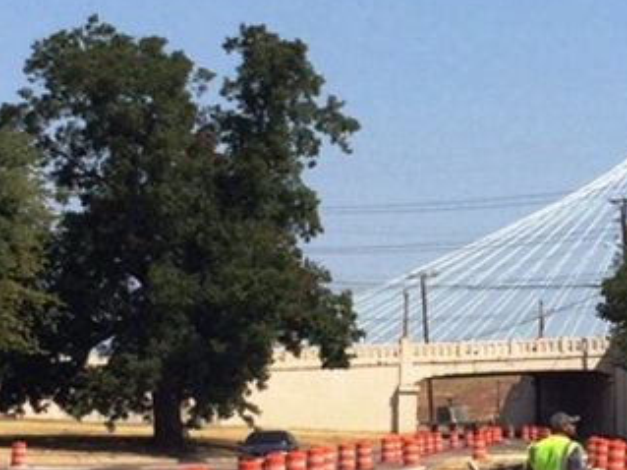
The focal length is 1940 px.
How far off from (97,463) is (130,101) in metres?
14.8

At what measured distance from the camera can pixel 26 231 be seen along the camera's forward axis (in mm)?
39750

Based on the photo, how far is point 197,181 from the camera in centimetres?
7870

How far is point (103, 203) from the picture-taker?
79.2 meters

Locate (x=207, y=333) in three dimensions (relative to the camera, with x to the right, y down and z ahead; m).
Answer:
(-4.23, 3.94, 78.11)

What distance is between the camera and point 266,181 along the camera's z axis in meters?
79.4

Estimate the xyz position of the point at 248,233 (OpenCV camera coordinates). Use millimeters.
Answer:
(-2581, -72, 78230)

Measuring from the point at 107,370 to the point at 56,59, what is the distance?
12.8 metres

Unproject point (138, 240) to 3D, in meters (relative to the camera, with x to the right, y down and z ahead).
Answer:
(-7.01, 0.25, 78.94)

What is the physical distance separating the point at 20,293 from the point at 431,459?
32578 mm

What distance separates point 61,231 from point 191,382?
8.07 meters

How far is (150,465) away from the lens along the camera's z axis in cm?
7442

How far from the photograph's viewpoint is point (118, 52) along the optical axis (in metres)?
79.6

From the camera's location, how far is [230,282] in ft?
252

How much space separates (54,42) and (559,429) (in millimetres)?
65340

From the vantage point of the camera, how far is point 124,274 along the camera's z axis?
80.7 metres

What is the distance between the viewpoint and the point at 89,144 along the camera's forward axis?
79786mm
